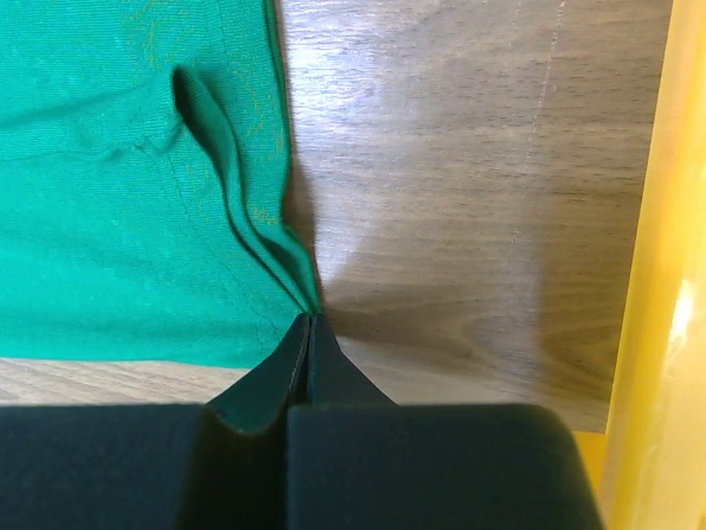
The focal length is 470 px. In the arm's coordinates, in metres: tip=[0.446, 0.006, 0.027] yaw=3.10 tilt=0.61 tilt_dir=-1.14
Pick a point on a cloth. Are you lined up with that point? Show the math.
Cloth: pixel (120, 139)
Spot straight below the gripper: (319, 316)
Gap right in the picture ≈ -0.063 m
Gap up in the picture ≈ 0.057 m
Picture right, in the arm's axes = (cos(yaw), sin(yaw)) = (cos(3.10), sin(3.10)) = (-0.999, 0.042)
Picture up, in the arm's axes = (-sin(yaw), cos(yaw)) = (-0.042, -0.999)
Move = gap right × picture right + gap up × picture up = -0.063 × (-0.999, 0.042) + 0.057 × (-0.042, -0.999) = (0.061, -0.060) m
Goal = tip + move = (0.446, 0.006) + (0.061, -0.060) = (0.507, -0.054) m
Distance to move = √(0.061² + (-0.060)²) = 0.086 m
Lined up (within 0.02 m)? 0.086 ≥ 0.02, so no
